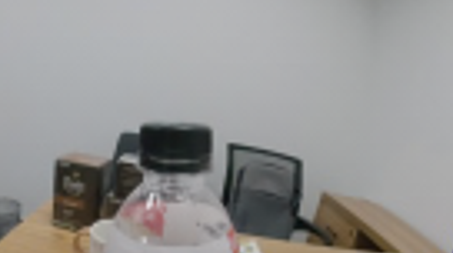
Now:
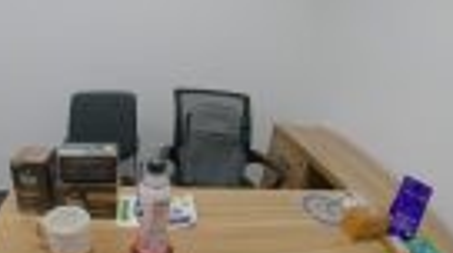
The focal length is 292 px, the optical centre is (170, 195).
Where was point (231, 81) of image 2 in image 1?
[281, 146]
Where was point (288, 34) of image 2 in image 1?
[339, 103]
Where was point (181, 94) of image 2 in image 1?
[234, 150]
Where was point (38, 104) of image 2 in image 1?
[82, 139]
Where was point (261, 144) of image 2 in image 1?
[308, 212]
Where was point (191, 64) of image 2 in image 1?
[244, 123]
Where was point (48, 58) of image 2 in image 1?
[101, 92]
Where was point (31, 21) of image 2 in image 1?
[90, 51]
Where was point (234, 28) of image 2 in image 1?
[290, 91]
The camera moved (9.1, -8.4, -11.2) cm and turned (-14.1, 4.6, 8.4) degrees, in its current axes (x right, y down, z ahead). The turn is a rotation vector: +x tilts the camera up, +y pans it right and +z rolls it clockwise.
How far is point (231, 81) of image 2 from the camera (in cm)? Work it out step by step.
Match in image 1: (281, 146)
Lens distortion: too large to triangulate
Estimated depth ~ 178.4 cm
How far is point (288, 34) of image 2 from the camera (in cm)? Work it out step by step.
Match in image 1: (339, 103)
Lens distortion: too large to triangulate
Estimated depth ~ 163.2 cm
